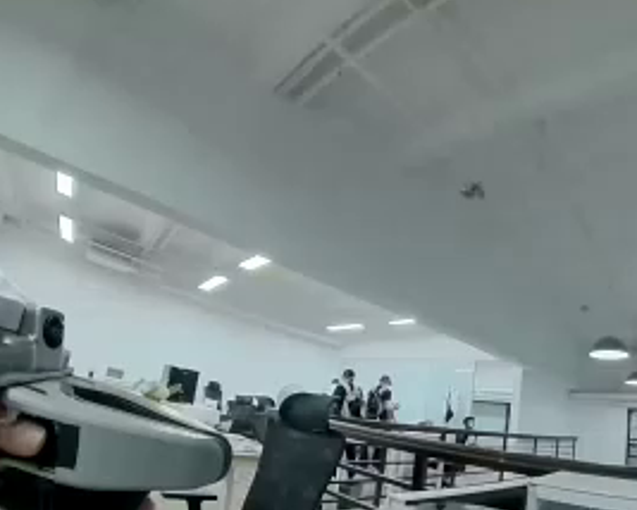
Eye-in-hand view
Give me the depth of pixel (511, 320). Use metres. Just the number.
4.260
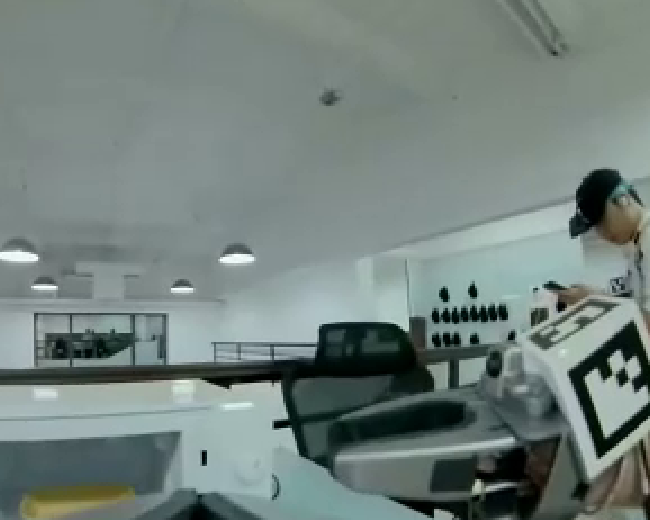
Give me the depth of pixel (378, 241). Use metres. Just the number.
4.622
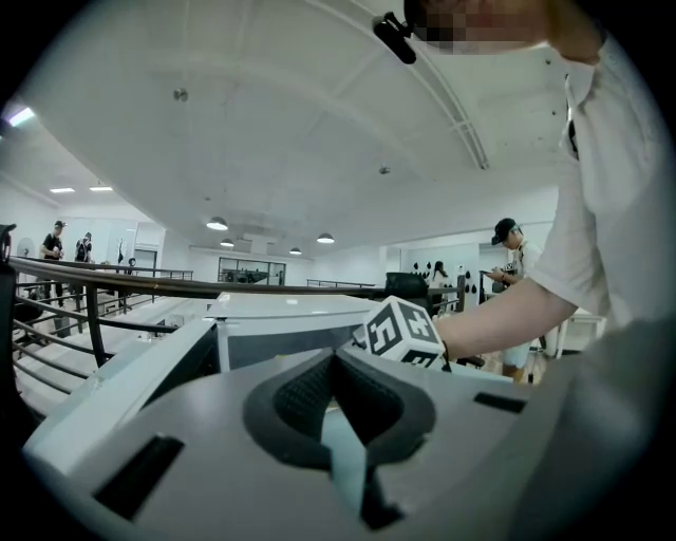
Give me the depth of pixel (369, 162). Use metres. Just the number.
2.998
